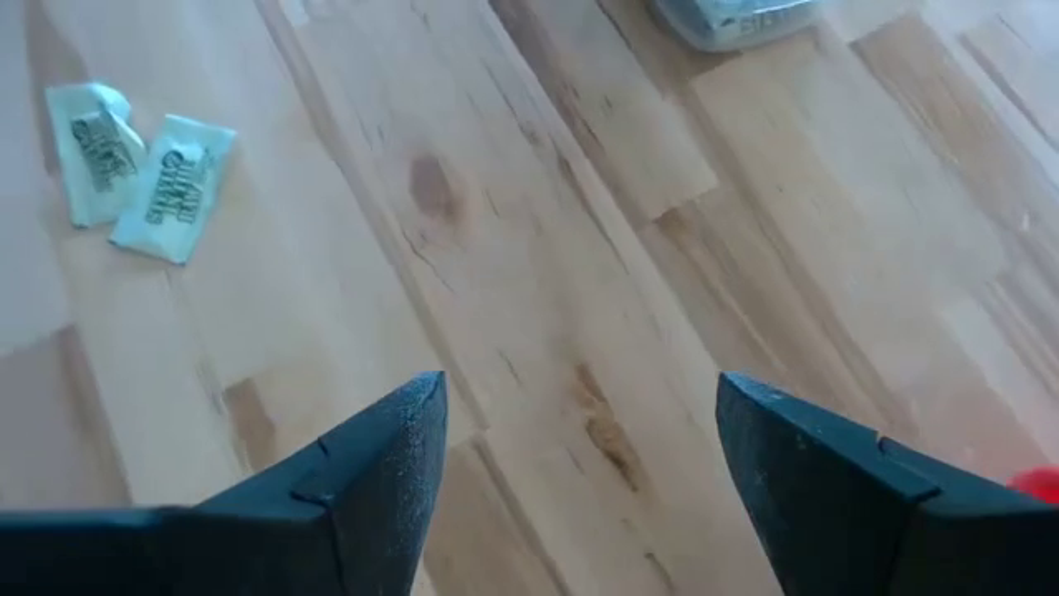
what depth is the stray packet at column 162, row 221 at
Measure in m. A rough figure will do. roughly 0.23 metres
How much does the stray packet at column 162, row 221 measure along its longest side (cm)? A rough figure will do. roughly 6 centimetres
